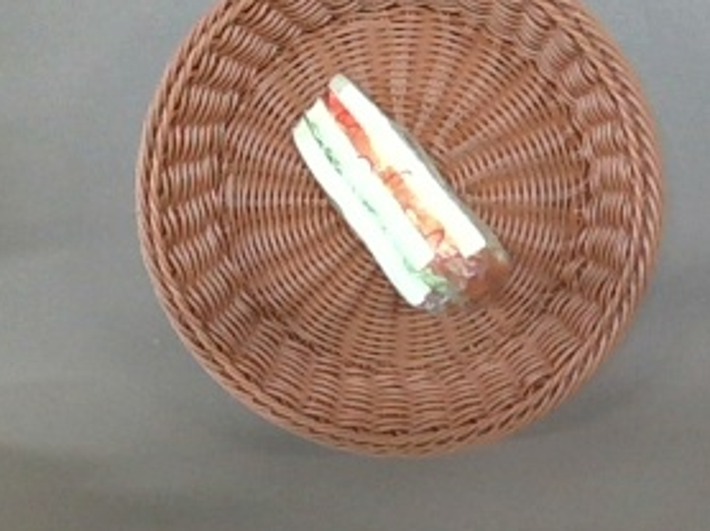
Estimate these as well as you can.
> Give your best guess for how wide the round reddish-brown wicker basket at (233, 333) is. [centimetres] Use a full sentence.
To fit around the round reddish-brown wicker basket at (233, 333), the fingers should spread 29.2 centimetres.
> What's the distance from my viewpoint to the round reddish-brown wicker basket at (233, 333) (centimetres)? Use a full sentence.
The round reddish-brown wicker basket at (233, 333) has a depth from the camera of 59.2 centimetres.
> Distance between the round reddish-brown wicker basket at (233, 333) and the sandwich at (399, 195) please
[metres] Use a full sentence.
Going straight from the round reddish-brown wicker basket at (233, 333) to the sandwich at (399, 195) covers 0.151 metres.
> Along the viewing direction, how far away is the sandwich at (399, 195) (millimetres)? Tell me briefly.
The depth of the sandwich at (399, 195) is 510 millimetres.
